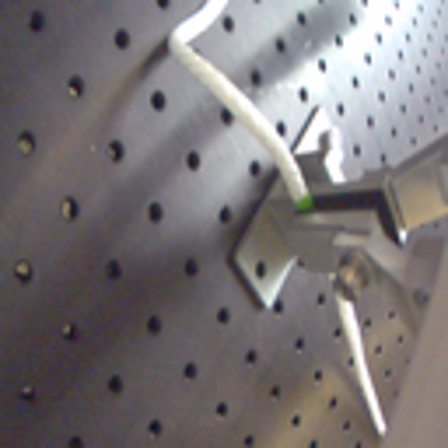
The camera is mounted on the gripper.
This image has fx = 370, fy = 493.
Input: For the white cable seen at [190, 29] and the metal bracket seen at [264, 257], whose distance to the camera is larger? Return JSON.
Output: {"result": "metal bracket"}
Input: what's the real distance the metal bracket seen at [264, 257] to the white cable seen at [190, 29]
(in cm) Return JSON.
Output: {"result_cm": 8.7}
